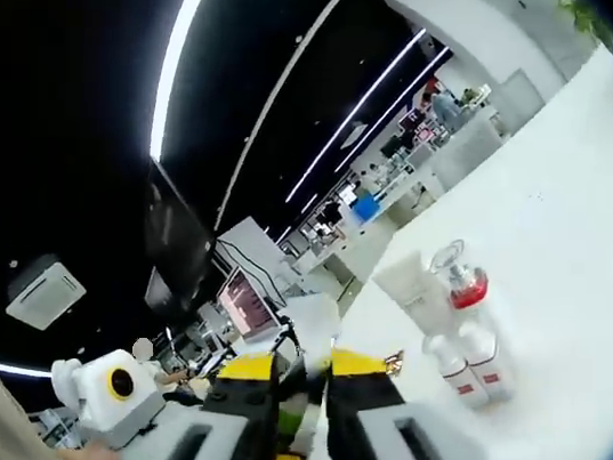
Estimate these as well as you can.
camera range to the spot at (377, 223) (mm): 2759
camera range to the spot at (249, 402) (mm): 65
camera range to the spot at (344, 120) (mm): 4568
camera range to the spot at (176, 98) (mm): 1791
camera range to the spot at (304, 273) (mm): 4007
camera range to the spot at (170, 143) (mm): 2204
